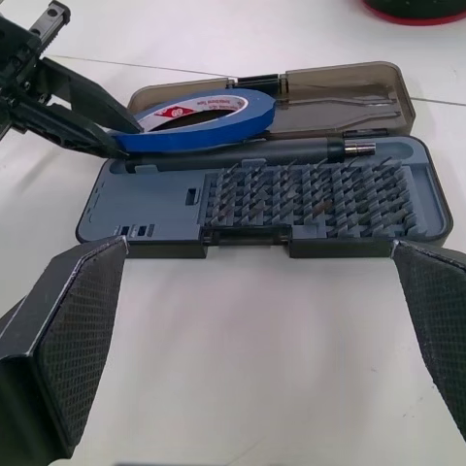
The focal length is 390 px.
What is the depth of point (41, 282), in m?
0.071
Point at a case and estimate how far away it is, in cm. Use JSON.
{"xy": [347, 209], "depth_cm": 20.4}
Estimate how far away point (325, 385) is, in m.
0.164
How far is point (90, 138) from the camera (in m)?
0.235
